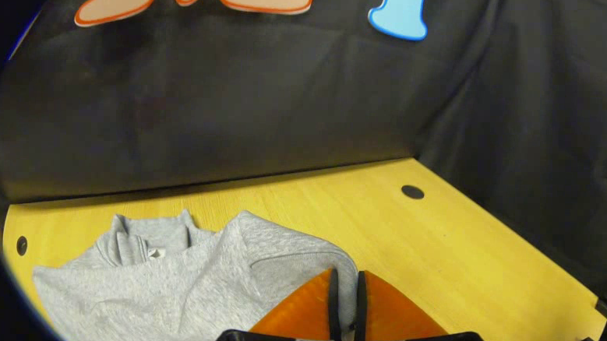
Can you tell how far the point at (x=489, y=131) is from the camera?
520 millimeters or so.
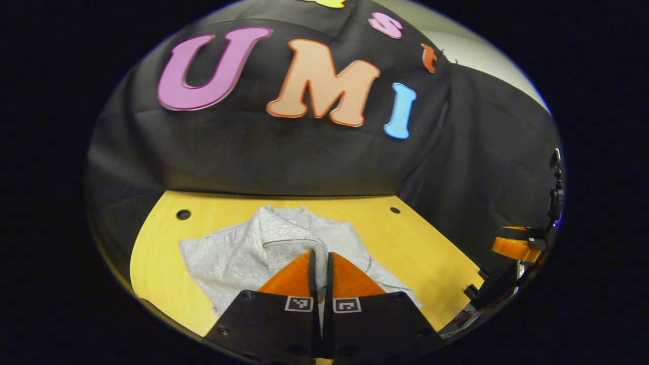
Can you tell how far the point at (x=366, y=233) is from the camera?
486 millimeters or so.
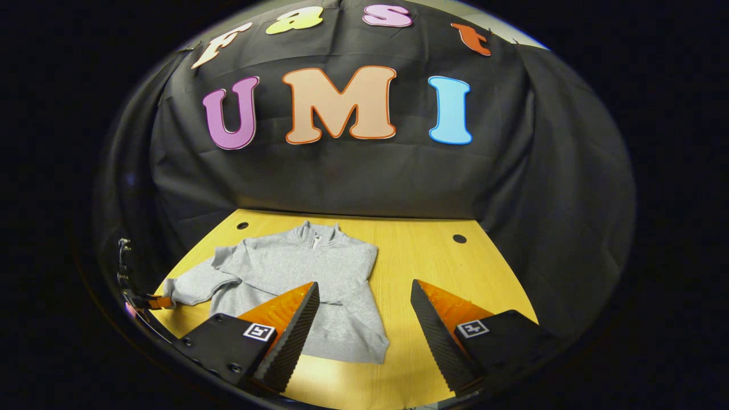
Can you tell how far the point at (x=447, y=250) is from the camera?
543 millimeters or so.
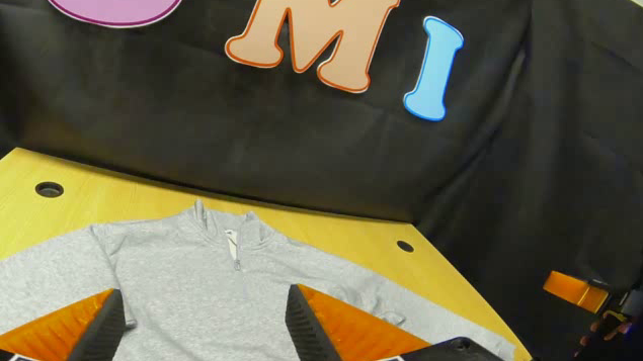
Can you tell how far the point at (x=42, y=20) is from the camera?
317 millimeters or so.
